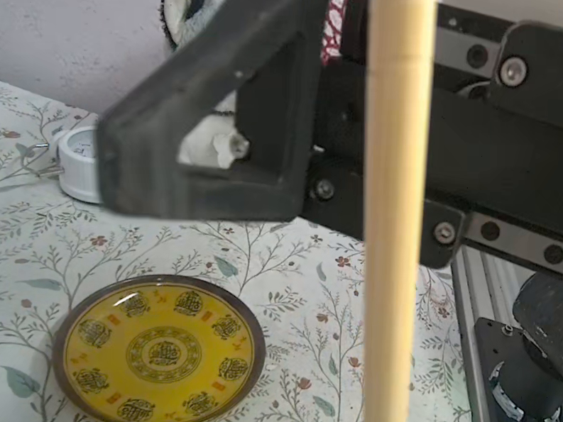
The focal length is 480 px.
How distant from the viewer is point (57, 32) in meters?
0.717

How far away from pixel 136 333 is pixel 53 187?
22.0cm

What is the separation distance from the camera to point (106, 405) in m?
0.366

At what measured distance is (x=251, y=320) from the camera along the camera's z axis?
437 millimetres

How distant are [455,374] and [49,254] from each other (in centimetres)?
39.2

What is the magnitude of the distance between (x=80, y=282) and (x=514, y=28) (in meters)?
0.434

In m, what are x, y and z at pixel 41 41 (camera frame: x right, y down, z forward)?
(-0.297, -0.203, 0.728)

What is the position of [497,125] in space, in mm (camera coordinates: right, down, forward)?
(56, -21, 118)

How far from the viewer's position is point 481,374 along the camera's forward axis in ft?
1.443

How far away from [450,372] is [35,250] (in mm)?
398

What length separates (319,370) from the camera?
42.0 centimetres

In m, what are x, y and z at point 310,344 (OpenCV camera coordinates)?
(0.029, 0.118, 0.444)

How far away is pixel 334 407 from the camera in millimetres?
391

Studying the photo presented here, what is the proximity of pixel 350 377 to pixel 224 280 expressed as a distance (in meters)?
0.158

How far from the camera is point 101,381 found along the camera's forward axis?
383mm

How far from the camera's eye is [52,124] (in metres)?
0.678

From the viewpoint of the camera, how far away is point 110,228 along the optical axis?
53.3 cm
